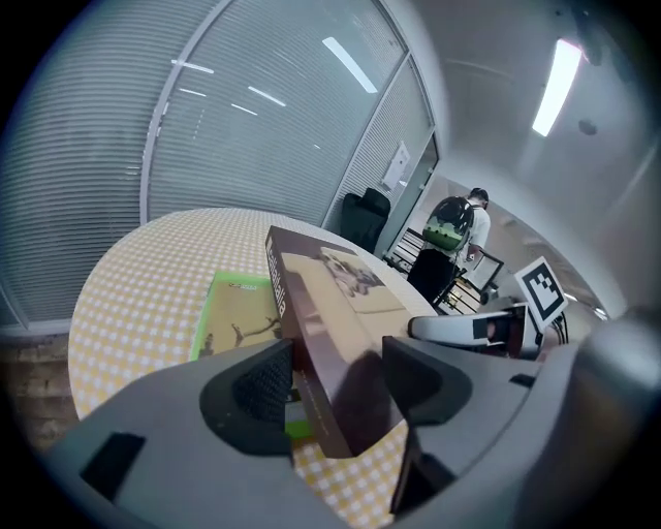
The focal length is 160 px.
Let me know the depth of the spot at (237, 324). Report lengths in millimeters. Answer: about 175 millimeters
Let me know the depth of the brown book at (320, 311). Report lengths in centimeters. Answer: about 10.5 centimeters
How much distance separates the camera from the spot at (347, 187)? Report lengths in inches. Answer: about 44.5 inches
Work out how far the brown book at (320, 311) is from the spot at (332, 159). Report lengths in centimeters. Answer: about 106.2 centimeters
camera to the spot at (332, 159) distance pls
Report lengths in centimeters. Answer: about 89.6 centimeters
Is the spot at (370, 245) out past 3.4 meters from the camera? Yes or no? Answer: no
